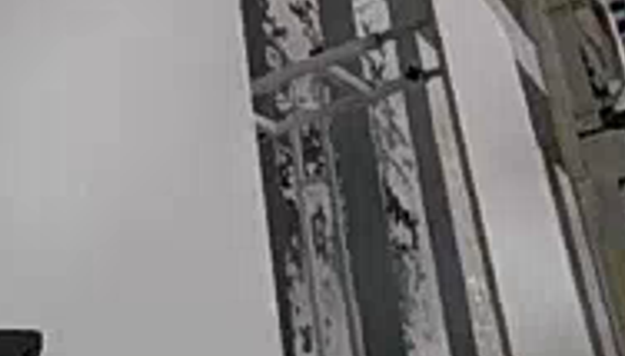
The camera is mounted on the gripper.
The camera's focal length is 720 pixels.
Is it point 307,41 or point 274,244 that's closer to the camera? Point 274,244.
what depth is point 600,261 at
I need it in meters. 6.50 m.
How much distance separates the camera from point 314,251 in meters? 2.21 m.
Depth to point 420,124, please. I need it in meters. 3.40 m.
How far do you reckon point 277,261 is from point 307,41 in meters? 0.91 m.
